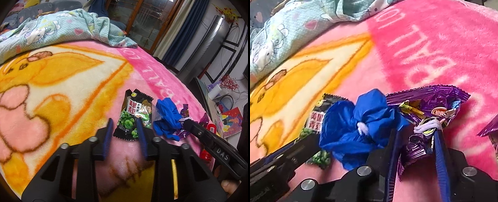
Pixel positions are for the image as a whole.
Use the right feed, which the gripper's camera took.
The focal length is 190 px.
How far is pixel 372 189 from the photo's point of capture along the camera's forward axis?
73 mm

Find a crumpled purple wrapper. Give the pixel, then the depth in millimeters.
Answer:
(427,109), 128 millimeters

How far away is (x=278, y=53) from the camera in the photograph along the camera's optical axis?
40.4cm

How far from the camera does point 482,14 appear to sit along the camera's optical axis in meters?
0.207

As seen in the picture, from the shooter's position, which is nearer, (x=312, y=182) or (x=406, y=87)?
(x=312, y=182)

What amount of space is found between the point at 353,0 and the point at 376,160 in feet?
1.220

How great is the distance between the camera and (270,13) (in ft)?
6.249

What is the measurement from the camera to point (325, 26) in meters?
0.400

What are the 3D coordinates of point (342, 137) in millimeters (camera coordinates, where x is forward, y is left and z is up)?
(143, 25, -29)

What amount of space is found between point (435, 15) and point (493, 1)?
142.4 cm

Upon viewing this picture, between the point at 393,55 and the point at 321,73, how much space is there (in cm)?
12.3

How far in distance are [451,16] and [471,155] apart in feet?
0.676

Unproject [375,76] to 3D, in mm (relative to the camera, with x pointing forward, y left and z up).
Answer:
(220, -1, 29)

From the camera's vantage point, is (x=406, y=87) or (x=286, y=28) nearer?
(x=406, y=87)

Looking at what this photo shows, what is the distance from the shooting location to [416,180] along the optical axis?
0.406ft

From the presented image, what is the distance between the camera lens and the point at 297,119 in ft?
0.780

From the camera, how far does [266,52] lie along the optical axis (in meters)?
0.402

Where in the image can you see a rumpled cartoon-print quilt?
(321, 12)

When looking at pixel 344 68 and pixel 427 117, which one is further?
pixel 344 68
